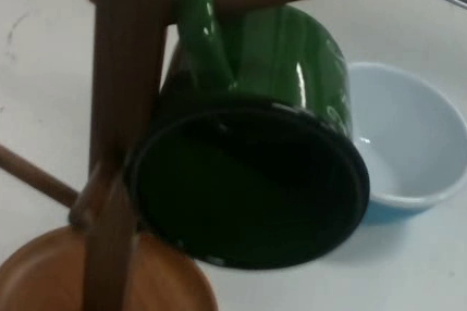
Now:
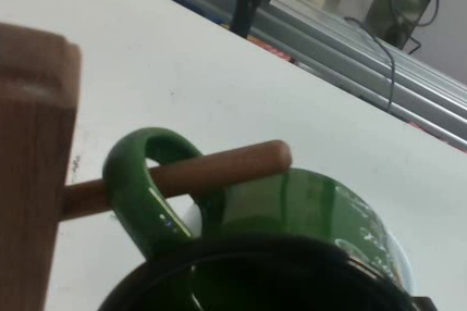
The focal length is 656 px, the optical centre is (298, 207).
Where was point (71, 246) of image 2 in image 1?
hidden
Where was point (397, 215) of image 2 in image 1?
[450, 91]
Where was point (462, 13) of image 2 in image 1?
out of view
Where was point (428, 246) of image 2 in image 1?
out of view
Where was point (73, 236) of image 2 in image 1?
hidden
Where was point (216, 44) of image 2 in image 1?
out of view
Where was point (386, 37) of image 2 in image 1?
out of view
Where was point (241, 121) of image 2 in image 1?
hidden
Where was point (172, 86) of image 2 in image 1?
out of view
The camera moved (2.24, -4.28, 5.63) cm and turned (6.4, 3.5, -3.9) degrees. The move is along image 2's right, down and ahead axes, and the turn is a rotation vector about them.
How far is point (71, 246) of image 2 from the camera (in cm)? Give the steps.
Same point in image 1: hidden, so can't triangulate
Depth ~ 49.9 cm
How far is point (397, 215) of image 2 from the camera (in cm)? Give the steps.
Same point in image 1: (450, 91)
Lens distortion: small
Without the rotation = (450, 91) rotated by (-6.4, -3.5, 3.9) degrees = (412, 175)
Parallax in y = 175 - 215 = -40 px
Pixels from centre = 175 - 207 = -32 px
Depth = (focal length * move down - pixels from centre * move ahead) / parallax = (656 * (-4.28) - (-32) * 5.63) / (-40) = (-2807.68 - (-180.16)) / (-40) = -2627.52 / (-40) = 65.7 cm
